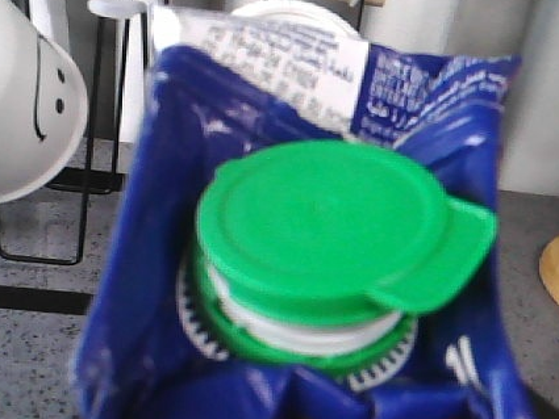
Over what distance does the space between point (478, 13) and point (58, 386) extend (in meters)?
0.358

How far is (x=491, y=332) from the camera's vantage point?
6.9 centimetres

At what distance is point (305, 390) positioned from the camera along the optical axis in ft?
0.223

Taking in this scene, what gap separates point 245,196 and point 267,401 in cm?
2.2

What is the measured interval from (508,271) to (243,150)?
38.7 centimetres

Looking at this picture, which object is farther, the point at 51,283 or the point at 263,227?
the point at 51,283

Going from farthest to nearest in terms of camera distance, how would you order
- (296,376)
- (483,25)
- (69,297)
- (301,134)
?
(483,25) → (69,297) → (301,134) → (296,376)

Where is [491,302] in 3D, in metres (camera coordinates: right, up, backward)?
(0.023, -0.010, -0.070)

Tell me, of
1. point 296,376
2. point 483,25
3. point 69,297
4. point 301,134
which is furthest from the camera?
point 483,25

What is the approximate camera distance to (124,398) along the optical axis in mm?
64

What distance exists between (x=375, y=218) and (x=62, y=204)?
37.6cm

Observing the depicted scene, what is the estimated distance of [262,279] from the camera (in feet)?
0.215

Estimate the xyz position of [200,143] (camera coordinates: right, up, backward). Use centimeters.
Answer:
(-1.0, 0.8, -8.1)

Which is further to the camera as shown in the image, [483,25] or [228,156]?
[483,25]

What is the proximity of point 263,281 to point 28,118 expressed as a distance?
23.2 centimetres

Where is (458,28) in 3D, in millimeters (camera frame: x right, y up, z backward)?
(129, 131, -455)

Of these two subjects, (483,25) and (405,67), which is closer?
(405,67)

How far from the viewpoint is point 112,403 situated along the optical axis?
6.2cm

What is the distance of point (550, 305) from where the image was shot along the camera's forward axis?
40.6cm

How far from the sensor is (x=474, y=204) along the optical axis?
7.6cm

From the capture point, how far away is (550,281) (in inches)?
16.07

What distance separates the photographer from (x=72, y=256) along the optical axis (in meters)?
0.370

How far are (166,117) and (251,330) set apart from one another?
0.027m
